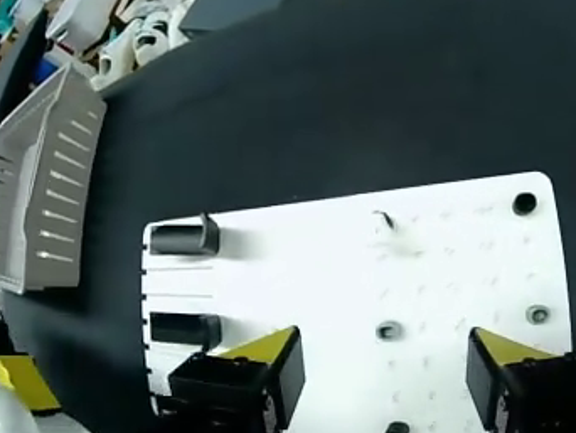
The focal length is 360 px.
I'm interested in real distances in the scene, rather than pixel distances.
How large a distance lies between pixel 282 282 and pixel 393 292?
2.73 inches

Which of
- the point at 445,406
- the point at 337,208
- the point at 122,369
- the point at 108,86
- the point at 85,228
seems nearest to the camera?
the point at 445,406

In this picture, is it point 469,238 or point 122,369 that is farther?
point 122,369

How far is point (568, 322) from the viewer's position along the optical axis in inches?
5.43

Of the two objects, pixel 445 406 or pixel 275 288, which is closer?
pixel 445 406

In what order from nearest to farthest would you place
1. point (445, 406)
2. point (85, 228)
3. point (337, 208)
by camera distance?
point (445, 406) < point (337, 208) < point (85, 228)

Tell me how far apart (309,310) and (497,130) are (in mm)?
159

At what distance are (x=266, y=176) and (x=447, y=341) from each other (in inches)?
6.29

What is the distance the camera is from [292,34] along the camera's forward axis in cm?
27.4

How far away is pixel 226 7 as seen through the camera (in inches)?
20.64

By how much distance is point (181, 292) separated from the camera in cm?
25.7

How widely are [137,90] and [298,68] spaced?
21.3 centimetres

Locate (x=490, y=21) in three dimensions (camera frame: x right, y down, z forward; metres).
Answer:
(0.138, -0.144, 0.197)

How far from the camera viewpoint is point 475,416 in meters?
0.151

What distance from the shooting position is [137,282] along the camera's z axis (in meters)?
0.295

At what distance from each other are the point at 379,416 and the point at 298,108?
212 millimetres

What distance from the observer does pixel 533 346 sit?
14.4 cm

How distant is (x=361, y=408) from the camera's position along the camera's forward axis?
7.13 inches

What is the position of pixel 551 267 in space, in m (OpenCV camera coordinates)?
(0.136, 0.029, 0.148)

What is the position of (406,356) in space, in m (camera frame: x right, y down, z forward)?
(0.061, 0.078, 0.176)

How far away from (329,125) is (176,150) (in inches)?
5.72

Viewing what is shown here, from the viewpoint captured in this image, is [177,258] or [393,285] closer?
[393,285]

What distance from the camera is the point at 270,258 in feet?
0.743
